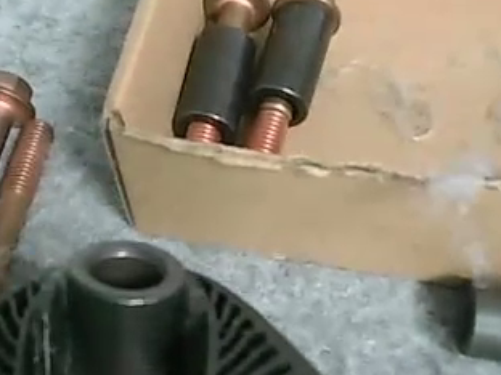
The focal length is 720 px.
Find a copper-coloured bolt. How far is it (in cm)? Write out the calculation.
Pixel: (307, 16)
Edges: (261, 59), (320, 75)
Size in pixels = sqrt((320 - 261)**2 + (75 - 59)**2) = 61 px
Real size ~ 1.8 cm
Distance = focal length * real size / size in pixels = 720 * 1.8 / 61 = 21.2 cm
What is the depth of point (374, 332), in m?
0.175
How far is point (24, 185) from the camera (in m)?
0.202
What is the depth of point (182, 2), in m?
0.200
